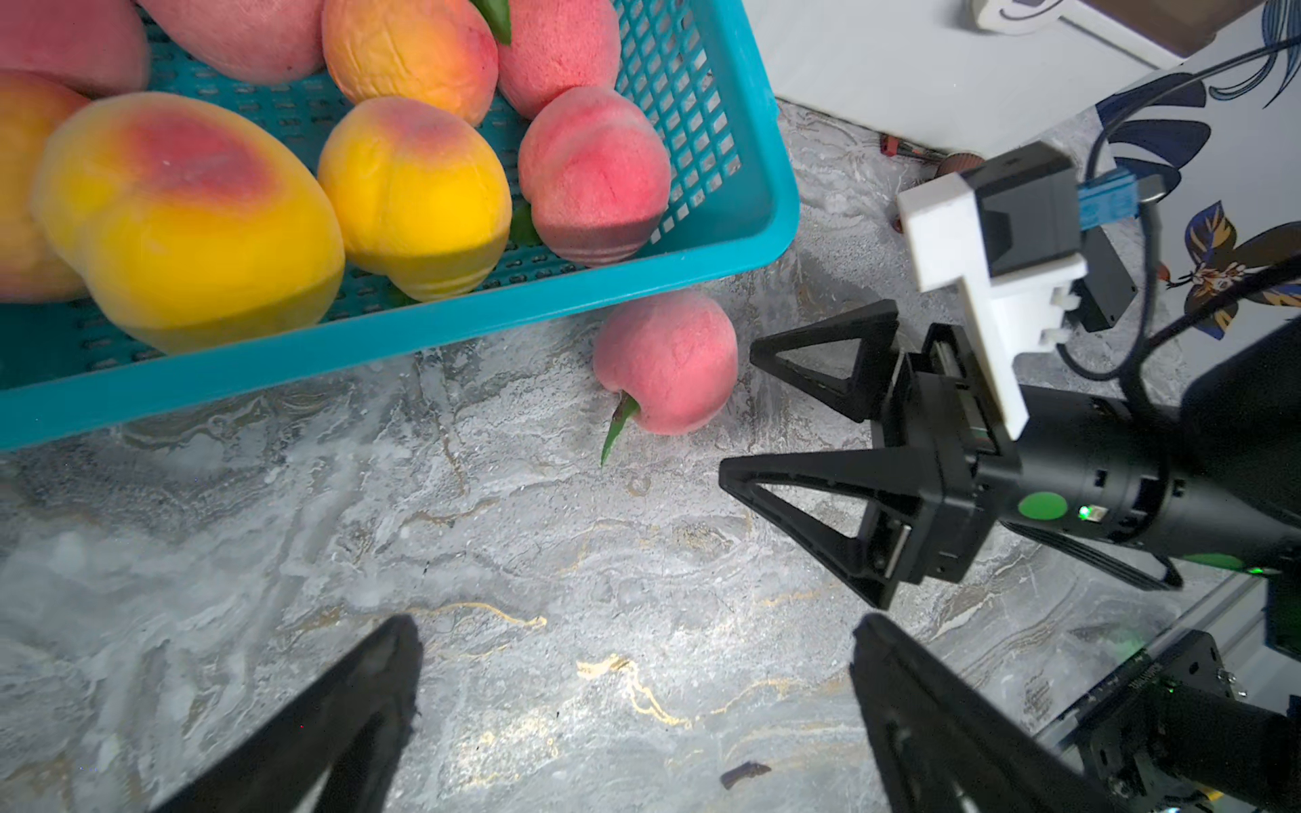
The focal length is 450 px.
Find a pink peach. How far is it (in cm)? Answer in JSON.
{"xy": [593, 156], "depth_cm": 20.8}
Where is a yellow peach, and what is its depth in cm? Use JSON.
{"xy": [413, 176], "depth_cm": 17.8}
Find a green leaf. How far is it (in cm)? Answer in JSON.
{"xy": [630, 408], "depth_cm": 24.1}
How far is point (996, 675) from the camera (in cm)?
33.2
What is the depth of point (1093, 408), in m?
0.19
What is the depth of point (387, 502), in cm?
22.5
